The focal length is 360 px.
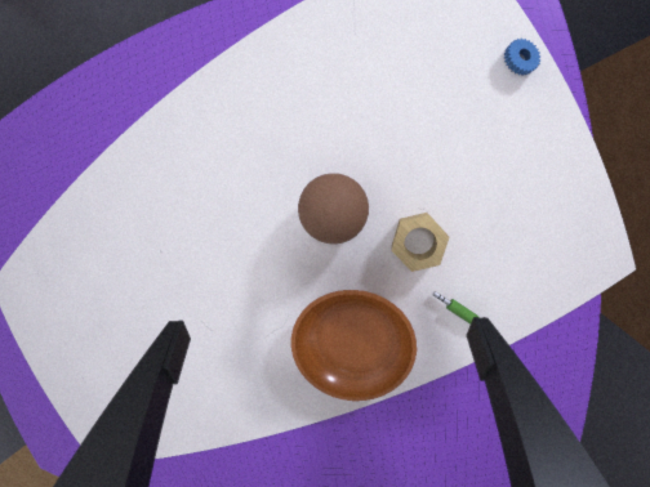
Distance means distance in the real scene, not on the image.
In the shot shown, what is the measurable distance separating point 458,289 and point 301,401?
151 millimetres

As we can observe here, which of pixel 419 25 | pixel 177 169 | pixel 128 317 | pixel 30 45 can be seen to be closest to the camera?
pixel 419 25

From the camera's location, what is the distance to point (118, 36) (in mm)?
1162

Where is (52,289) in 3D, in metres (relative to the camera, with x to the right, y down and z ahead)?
(-0.290, 0.050, 0.310)

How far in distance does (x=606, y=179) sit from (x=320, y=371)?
24.9 centimetres

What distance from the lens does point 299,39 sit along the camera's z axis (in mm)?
221

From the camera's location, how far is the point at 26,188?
29.7 centimetres

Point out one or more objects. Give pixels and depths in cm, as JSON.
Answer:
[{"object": "plug", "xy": [457, 308], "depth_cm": 22.9}, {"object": "bowl", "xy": [354, 345], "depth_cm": 25.2}, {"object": "nut", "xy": [423, 258], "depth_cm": 22.2}, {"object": "gear", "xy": [526, 53], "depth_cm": 18.9}, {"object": "ball", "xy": [333, 208], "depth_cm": 19.7}]

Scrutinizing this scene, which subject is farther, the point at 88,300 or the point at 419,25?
the point at 88,300

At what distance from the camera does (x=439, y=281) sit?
9.29 inches

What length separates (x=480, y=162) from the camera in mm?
216

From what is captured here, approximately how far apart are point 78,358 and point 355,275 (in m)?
0.32

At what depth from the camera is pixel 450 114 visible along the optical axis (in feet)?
0.70

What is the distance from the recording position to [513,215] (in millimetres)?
218

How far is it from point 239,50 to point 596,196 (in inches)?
10.76

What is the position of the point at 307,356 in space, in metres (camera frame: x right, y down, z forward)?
(-0.012, 0.080, 0.251)

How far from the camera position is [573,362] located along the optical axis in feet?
0.75

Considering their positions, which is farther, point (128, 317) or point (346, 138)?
point (128, 317)
